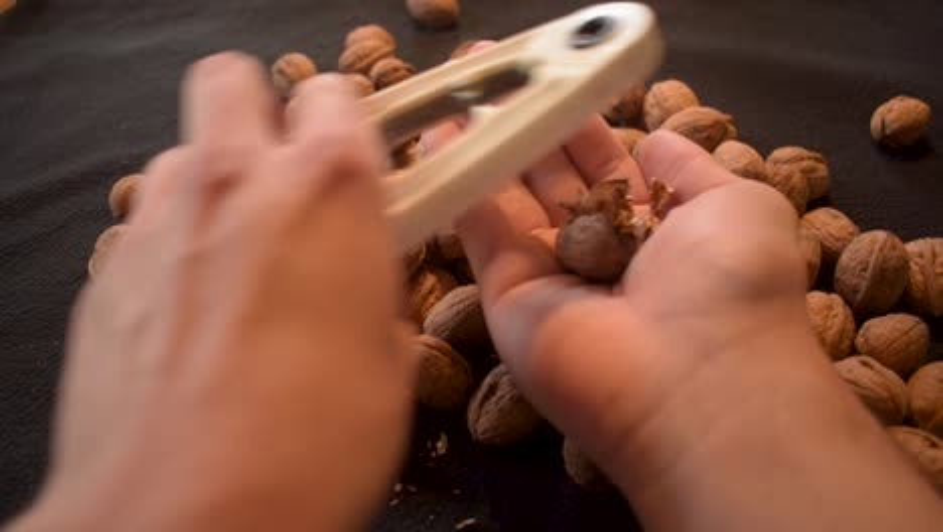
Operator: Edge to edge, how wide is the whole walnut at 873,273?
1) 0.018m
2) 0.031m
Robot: 2
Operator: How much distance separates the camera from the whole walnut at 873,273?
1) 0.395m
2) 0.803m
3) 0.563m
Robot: 3
